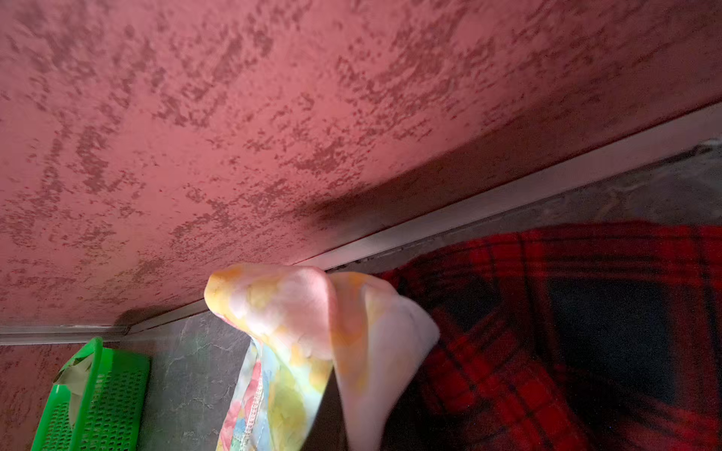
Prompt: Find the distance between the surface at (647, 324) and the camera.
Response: Around 108 millimeters.

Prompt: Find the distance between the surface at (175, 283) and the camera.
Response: Around 372 millimeters.

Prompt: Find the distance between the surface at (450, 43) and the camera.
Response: Around 104 millimeters.

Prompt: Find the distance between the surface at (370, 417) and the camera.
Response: Around 65 millimeters.

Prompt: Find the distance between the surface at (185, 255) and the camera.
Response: Around 274 millimeters.

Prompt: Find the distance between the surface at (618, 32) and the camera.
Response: Around 108 millimeters.

